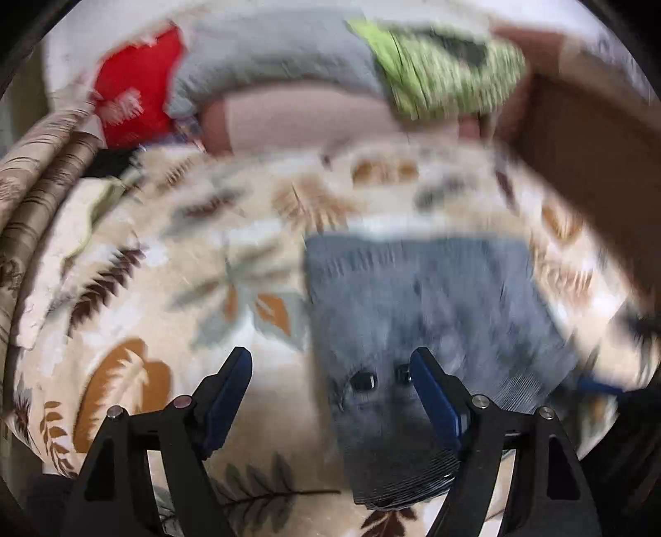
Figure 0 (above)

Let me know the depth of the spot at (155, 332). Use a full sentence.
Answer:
The photo places the spot at (155, 332) at a depth of 20.9 centimeters.
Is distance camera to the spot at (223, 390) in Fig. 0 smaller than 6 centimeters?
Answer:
No
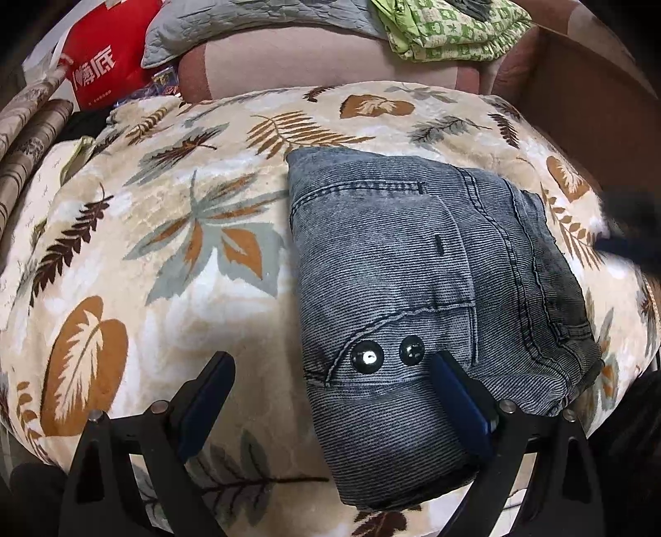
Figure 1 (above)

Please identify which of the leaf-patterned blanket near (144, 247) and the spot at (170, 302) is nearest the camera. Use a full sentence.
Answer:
Between the leaf-patterned blanket near (144, 247) and the spot at (170, 302), the one more in the foreground is the spot at (170, 302).
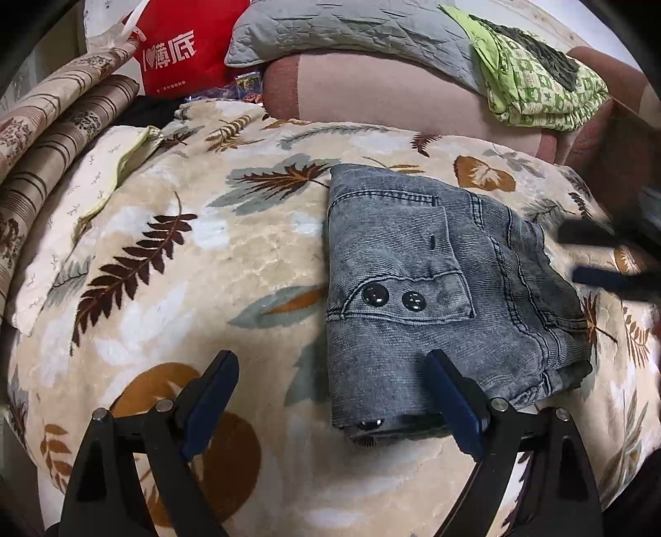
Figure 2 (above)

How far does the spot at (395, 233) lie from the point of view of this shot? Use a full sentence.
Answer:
The spot at (395, 233) appears at a camera distance of 16.3 centimeters.
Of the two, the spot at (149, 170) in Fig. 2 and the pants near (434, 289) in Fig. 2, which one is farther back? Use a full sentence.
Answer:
Seen from the camera, of the spot at (149, 170) in Fig. 2 and the pants near (434, 289) in Fig. 2 the further one is the spot at (149, 170) in Fig. 2.
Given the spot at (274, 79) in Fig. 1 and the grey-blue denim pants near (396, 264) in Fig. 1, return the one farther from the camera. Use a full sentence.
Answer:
Measured from the camera, the farther of the spot at (274, 79) in Fig. 1 and the grey-blue denim pants near (396, 264) in Fig. 1 is the spot at (274, 79) in Fig. 1.
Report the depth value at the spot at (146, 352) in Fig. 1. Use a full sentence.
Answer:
The spot at (146, 352) in Fig. 1 has a depth from the camera of 13.3 centimeters.
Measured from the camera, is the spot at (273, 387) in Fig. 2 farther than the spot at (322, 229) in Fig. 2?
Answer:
No
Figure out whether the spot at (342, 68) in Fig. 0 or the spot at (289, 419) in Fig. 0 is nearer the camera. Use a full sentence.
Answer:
Out of the spot at (289, 419) in Fig. 0 and the spot at (342, 68) in Fig. 0, closest to the camera is the spot at (289, 419) in Fig. 0.
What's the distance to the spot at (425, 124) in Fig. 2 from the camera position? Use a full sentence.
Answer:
The camera sees the spot at (425, 124) in Fig. 2 at a depth of 45.6 centimeters.
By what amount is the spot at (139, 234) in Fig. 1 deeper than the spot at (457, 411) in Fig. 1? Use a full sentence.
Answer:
The depth of the spot at (139, 234) in Fig. 1 exceeds that of the spot at (457, 411) in Fig. 1 by 11.5 centimeters.
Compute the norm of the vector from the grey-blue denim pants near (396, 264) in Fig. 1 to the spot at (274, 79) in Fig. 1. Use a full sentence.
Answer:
The actual distance between the grey-blue denim pants near (396, 264) in Fig. 1 and the spot at (274, 79) in Fig. 1 is close to 58.2 centimeters.
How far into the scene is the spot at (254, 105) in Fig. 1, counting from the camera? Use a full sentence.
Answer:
The estimated depth of the spot at (254, 105) in Fig. 1 from the camera is 34.8 centimeters.
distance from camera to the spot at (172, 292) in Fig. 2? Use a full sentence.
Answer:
The camera sees the spot at (172, 292) in Fig. 2 at a depth of 18.2 centimeters.
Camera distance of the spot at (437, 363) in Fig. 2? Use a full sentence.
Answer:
From the lens, the spot at (437, 363) in Fig. 2 is about 9.7 centimeters away.
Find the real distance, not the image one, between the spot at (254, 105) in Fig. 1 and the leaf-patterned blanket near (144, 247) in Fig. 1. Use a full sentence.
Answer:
Between the spot at (254, 105) in Fig. 1 and the leaf-patterned blanket near (144, 247) in Fig. 1, the distance is 32.6 centimeters.
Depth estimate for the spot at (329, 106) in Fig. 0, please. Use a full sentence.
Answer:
Relative to the camera, the spot at (329, 106) in Fig. 0 sits at a depth of 51.9 centimeters.
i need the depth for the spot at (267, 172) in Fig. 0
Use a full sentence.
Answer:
The z-distance from the camera to the spot at (267, 172) in Fig. 0 is 43.9 centimeters.
